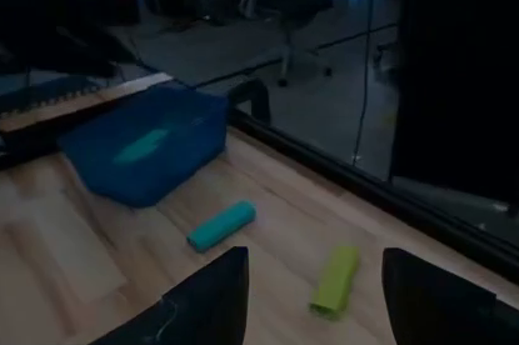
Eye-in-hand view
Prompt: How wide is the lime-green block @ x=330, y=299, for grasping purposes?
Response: 1.0 inches.

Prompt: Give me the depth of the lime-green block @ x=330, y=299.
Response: 13.1 inches.

